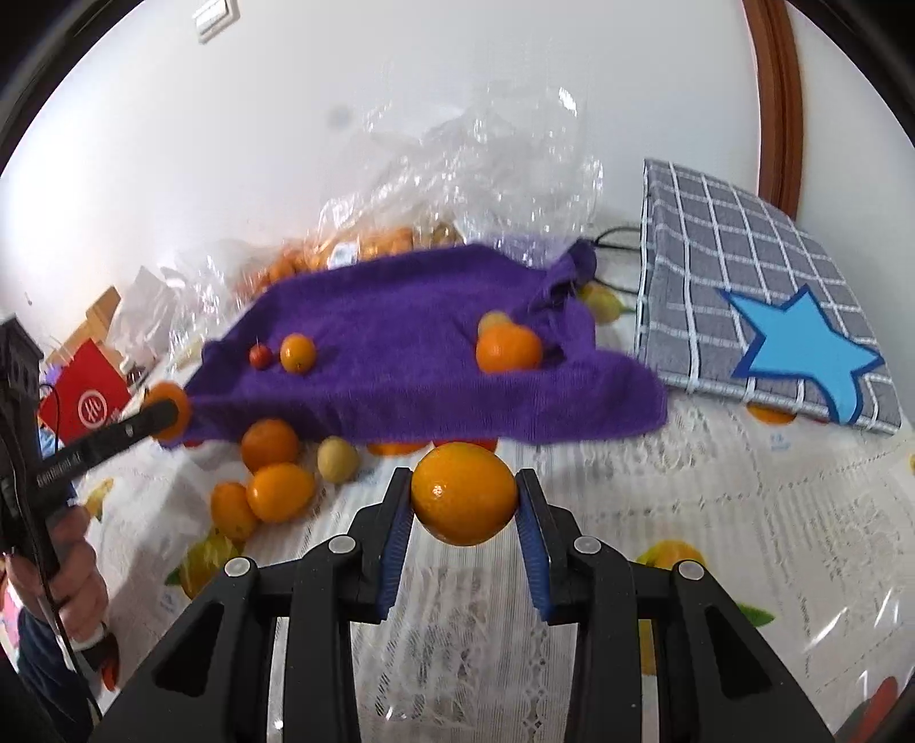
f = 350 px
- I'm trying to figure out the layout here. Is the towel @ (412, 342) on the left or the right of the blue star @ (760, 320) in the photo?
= left
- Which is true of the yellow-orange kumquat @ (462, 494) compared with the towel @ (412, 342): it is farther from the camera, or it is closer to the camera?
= closer
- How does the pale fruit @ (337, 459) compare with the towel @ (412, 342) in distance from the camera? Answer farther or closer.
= closer
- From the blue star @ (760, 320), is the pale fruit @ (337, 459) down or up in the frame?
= down
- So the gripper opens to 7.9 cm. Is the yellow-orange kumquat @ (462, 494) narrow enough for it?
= Yep
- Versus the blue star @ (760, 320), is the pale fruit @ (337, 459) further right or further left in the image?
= left
